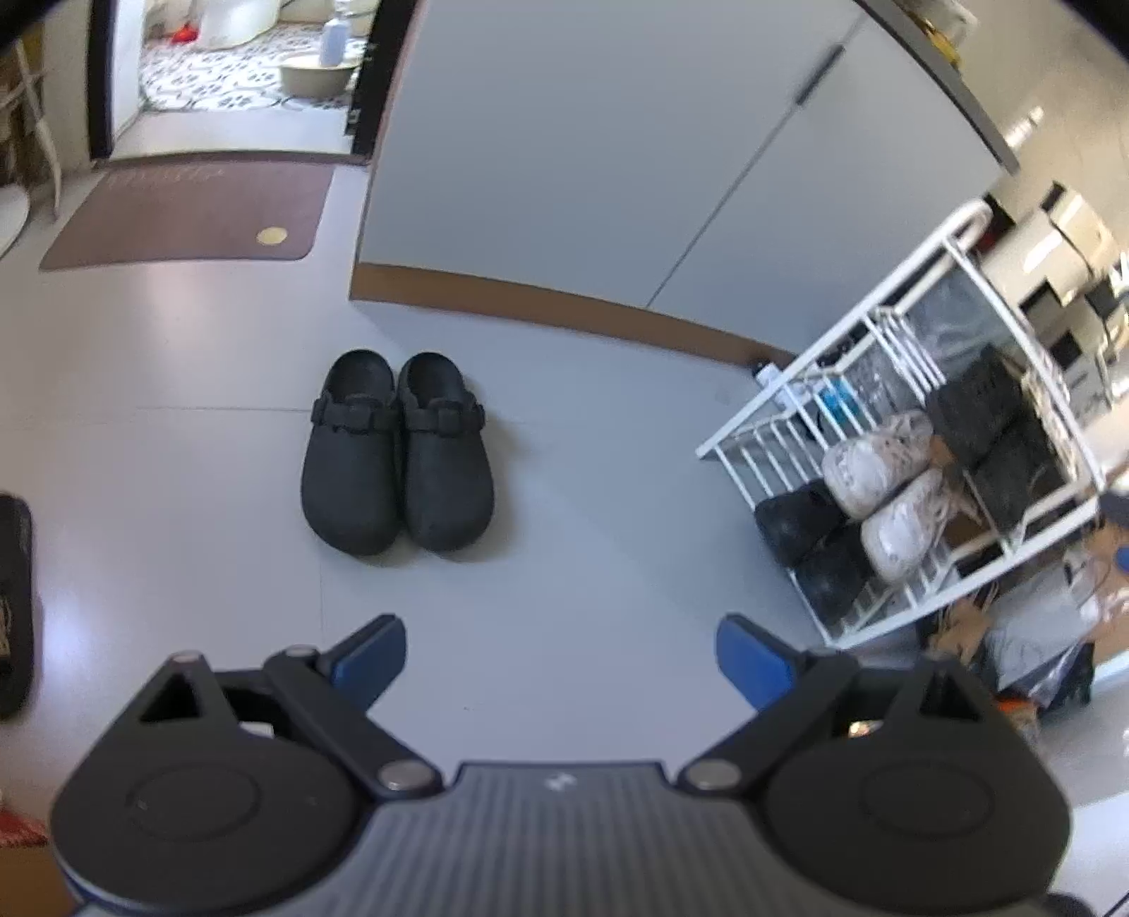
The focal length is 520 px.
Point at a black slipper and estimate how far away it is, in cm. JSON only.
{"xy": [449, 485], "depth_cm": 59.2}
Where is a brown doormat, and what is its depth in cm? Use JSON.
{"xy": [190, 211], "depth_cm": 69.9}
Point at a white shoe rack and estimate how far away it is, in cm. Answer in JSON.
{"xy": [770, 450], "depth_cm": 93.0}
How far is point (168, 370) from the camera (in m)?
0.567
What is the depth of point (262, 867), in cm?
3.9
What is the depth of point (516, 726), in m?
0.547
